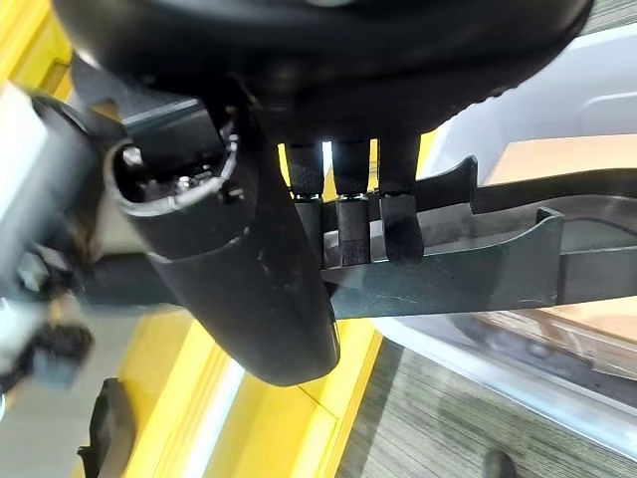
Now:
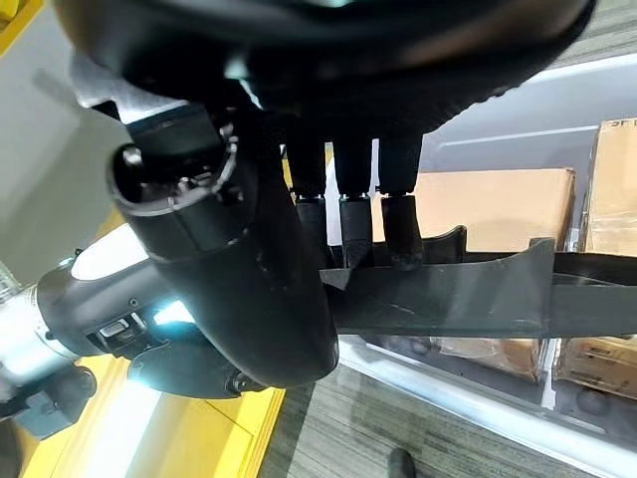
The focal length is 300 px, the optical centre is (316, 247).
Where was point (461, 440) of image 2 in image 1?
[576, 451]
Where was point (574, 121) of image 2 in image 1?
out of view
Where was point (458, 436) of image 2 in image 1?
[573, 446]
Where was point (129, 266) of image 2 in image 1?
hidden
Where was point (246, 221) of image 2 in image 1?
on the gripper
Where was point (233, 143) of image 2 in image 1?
on the gripper
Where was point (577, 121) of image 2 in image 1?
out of view
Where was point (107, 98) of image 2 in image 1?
on the gripper
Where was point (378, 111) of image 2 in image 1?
on the gripper
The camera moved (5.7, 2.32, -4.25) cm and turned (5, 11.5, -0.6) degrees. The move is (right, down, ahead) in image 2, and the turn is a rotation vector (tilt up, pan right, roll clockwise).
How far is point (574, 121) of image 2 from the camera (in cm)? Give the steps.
In image 1: out of view, so can't triangulate
Depth by eye ≈ 36.2 cm
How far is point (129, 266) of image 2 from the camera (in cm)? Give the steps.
In image 1: hidden, so can't triangulate
Depth by eye ≈ 16.1 cm
